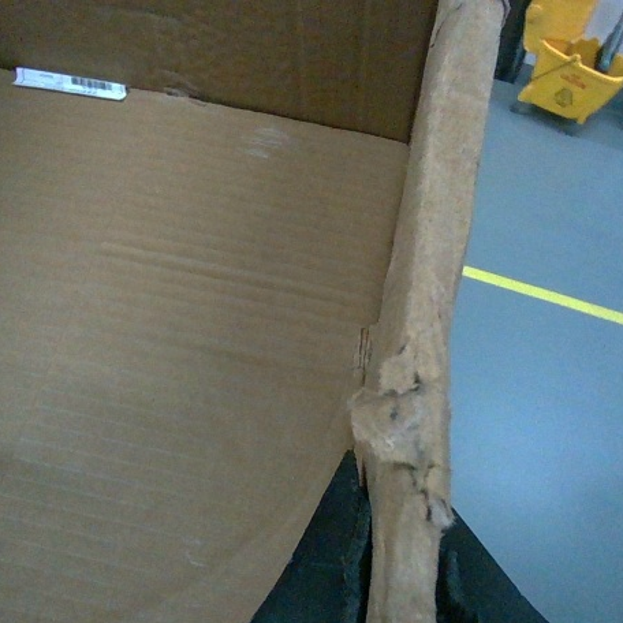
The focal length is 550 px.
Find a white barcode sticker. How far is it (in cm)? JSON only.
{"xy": [71, 84], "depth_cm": 31.3}
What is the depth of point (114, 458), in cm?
23.6
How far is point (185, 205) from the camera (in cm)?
28.6
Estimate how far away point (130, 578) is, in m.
0.218
